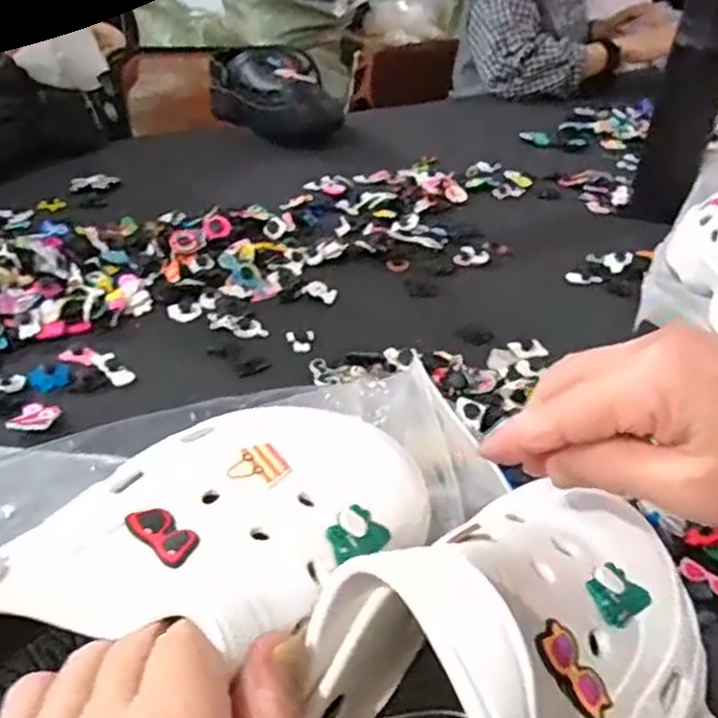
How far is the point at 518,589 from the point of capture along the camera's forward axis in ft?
0.779

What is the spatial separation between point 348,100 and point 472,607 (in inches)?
63.93

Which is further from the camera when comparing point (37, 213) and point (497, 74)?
point (497, 74)

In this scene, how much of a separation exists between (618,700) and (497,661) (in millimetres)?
89

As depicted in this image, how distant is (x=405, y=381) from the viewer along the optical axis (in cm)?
42.0

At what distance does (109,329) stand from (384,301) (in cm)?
23.0

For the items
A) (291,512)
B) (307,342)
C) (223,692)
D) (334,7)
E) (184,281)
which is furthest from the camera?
(334,7)

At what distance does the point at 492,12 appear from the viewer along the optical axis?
4.039 ft

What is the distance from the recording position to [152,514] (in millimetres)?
263

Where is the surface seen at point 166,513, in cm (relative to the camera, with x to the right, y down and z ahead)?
(-7.3, 5.9, 26.5)

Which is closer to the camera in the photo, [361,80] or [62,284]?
[62,284]

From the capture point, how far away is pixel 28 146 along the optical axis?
2.822 ft

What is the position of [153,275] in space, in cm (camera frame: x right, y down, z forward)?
(-18.0, -7.3, 61.2)

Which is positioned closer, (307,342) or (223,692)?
(223,692)

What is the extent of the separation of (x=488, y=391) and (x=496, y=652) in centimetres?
31.9

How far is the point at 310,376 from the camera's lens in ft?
1.635

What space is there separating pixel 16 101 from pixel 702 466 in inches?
32.77

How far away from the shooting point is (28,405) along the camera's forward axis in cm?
45.7

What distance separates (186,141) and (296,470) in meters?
0.831

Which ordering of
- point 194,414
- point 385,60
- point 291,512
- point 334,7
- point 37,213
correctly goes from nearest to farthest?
point 291,512, point 194,414, point 37,213, point 385,60, point 334,7

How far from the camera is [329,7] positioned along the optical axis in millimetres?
2600

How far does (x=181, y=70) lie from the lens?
163.2 cm

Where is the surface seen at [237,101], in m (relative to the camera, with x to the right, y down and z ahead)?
(-0.176, -0.371, 1.009)
